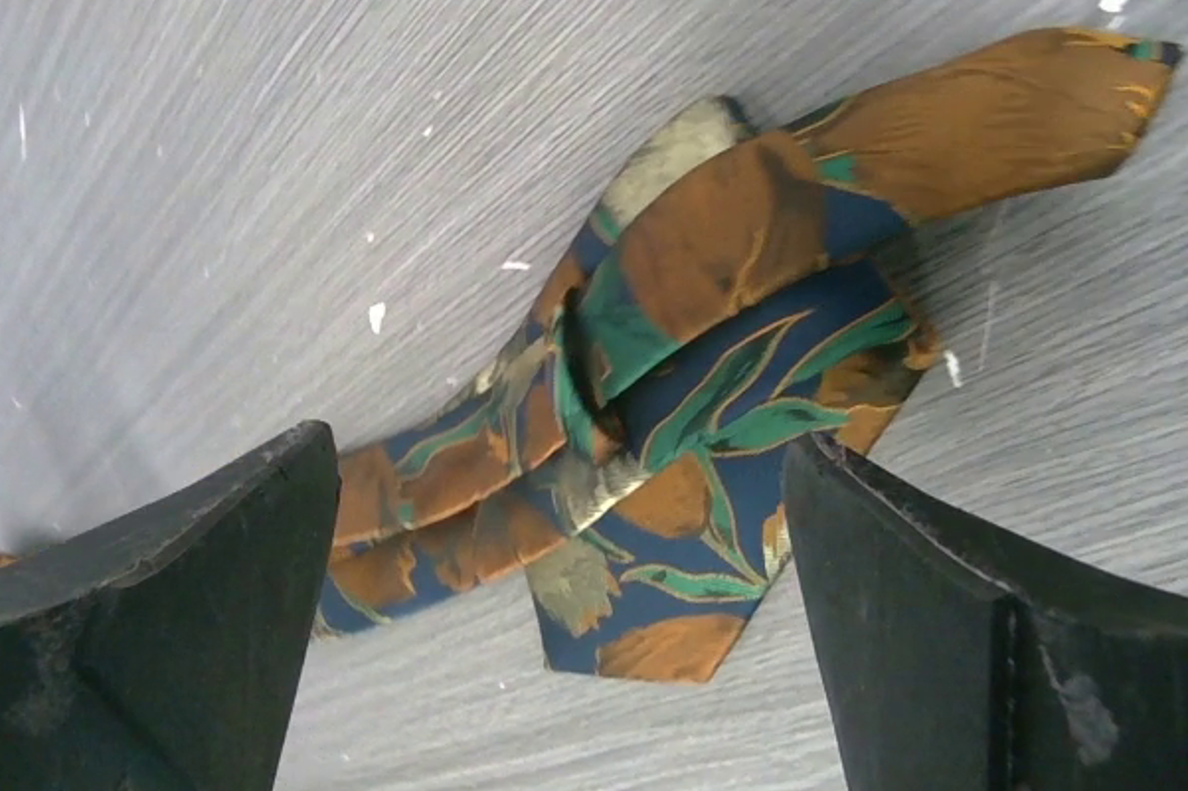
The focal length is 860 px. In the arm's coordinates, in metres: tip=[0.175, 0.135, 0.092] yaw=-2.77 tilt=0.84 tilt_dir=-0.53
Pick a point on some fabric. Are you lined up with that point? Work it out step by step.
Fabric: at (718, 337)
Where the gripper would land if lowered straight down: (686, 386)
Gap right in the image ~ 0.008 m
Gap up in the image ~ 0.012 m
Image right, in the arm's axes = (cos(yaw), sin(yaw)) = (cos(-2.77), sin(-2.77)) = (-0.932, -0.363)
Image up, in the arm's axes = (-sin(yaw), cos(yaw)) = (0.363, -0.932)
Move = gap right * image right + gap up * image up = 0.008 * (-0.932, -0.363) + 0.012 * (0.363, -0.932) = (-0.003, -0.014) m
Goal = tip + move = (0.175, 0.135) + (-0.003, -0.014) = (0.172, 0.121) m
Distance to move = sqrt((-0.003)**2 + (-0.014)**2) = 0.014 m
Lined up (within 0.02 m)? 0.014 < 0.02, so yes
